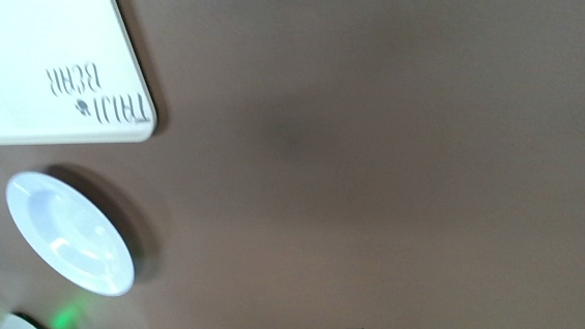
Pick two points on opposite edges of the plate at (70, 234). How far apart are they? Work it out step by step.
Physical size ≈ 21.9 cm
Edge pixels: (13, 177), (127, 291)
Size in the image = √((127 - 13)² + (291 - 177)²) = 161 px
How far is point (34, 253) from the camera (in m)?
0.73
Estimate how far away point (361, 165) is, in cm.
34.8
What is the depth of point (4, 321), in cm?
94.2
